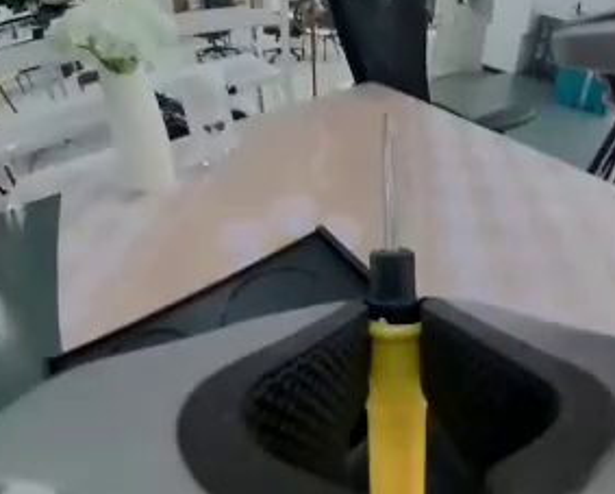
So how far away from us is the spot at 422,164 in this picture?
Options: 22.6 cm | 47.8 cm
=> 47.8 cm
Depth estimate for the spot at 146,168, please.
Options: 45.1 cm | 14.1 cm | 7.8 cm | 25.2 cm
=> 45.1 cm
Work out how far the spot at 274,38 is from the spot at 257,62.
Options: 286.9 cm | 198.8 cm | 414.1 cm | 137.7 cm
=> 286.9 cm
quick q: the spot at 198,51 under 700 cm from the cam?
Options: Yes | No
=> Yes
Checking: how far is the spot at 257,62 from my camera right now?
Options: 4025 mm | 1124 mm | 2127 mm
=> 2127 mm
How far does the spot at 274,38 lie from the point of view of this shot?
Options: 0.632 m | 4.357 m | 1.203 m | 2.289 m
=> 4.357 m
